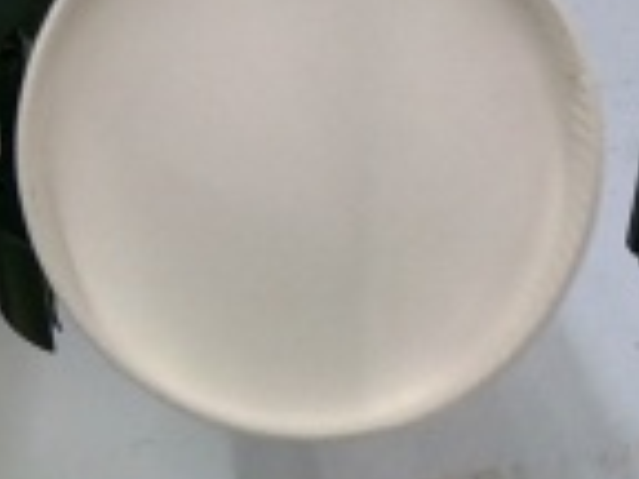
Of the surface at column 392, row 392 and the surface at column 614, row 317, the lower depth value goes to the surface at column 392, row 392.
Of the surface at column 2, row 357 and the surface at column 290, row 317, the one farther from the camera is the surface at column 2, row 357.
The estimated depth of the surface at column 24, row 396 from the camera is 315 millimeters.
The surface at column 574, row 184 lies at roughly 99 millimeters from the camera.
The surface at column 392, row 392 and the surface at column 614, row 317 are 251 millimeters apart.
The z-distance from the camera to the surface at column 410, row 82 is 99 millimeters.
